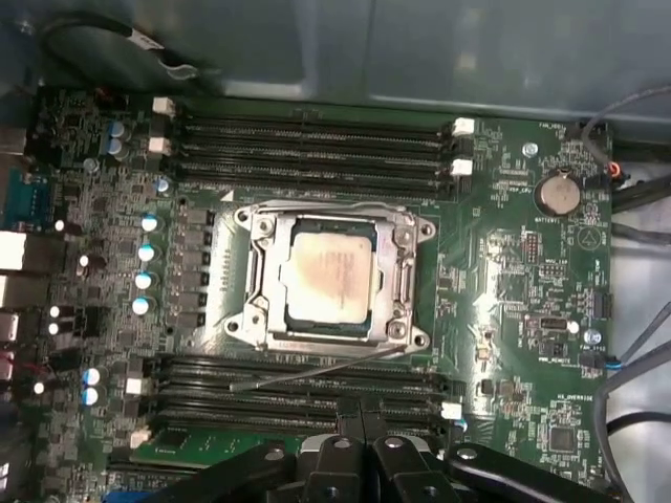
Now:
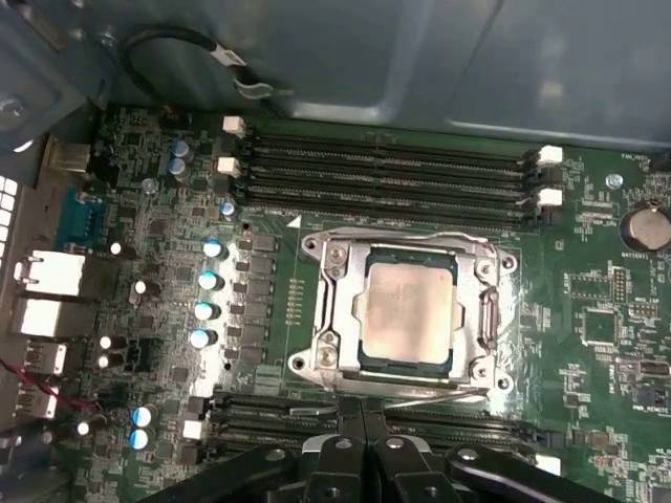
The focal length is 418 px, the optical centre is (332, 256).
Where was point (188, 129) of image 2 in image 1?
[125, 110]
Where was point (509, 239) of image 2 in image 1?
[428, 207]
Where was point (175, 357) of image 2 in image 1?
[121, 324]
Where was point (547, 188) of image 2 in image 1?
[459, 158]
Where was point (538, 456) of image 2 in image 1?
[444, 403]
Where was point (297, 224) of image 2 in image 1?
[230, 198]
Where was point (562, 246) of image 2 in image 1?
[479, 213]
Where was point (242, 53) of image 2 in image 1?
[161, 37]
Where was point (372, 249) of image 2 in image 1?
[298, 220]
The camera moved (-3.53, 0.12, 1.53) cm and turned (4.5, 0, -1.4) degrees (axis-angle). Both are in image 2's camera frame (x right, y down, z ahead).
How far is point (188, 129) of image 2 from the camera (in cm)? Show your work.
In image 1: (125, 110)
Lens distortion: small
With the camera's turn undone = (125, 110) rotated by (-4.5, 0, 1.4) degrees = (133, 141)
Parallax in x = 133 − 188 = -55 px
Pixels from centre = 133 − 332 = -199 px
Depth = (focal length × move right − pixels from centre × move ahead) ÷ parallax = (418 × (-3.53) − (-199) × 1.53) ÷ (-55) = (-1475.54 − (-304.47)) ÷ (-55) = -1171.07 ÷ (-55) = 21.3 cm
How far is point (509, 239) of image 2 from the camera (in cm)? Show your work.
In image 1: (428, 207)
Lens distortion: small
With the camera's turn undone = (428, 207) rotated by (-4.5, 0, 1.4) degrees = (428, 242)
Parallax in x = 428 − 509 = -81 px
Pixels from centre = 428 − 332 = 96 px
Depth = (focal length × move right − pixels from centre × move ahead) ÷ parallax = (418 × (-3.53) − 96 × 1.53) ÷ (-81) = (-1475.54 − 146.88) ÷ (-81) = -1622.42 ÷ (-81) = 20.0 cm
